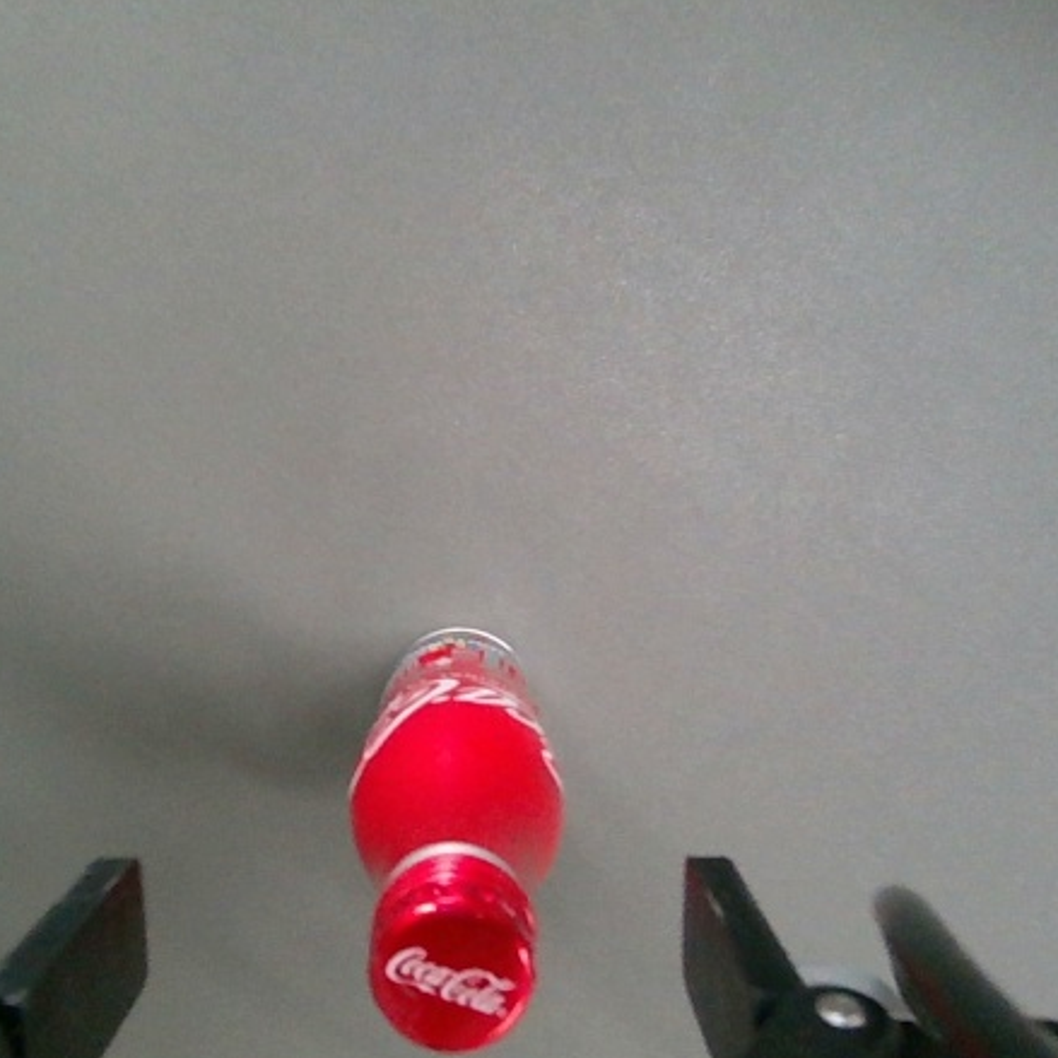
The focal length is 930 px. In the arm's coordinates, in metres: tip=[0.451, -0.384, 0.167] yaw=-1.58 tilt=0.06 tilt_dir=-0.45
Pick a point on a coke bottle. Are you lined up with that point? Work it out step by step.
Coke bottle: at (437, 878)
Where the gripper would land: (403, 874)
Gap right in the image ≈ 0.007 m
Gap up in the image ≈ 0.008 m
Image right, in the arm's axes = (cos(yaw), sin(yaw)) = (cos(-1.58), sin(-1.58)) = (-0.009, -1.000)
Image up, in the arm's axes = (-sin(yaw), cos(yaw)) = (1.000, -0.009)
Move = gap right · image right + gap up · image up = 0.007 · (-0.009, -1.000) + 0.008 · (1.000, -0.009) = (0.008, -0.007) m
Target = tip + move = (0.451, -0.384) + (0.008, -0.007) = (0.459, -0.391) m
Distance to move = √(0.008² + (-0.007)²) = 0.011 m
Lined up (within 0.02 m)? 0.011 < 0.02, so yes
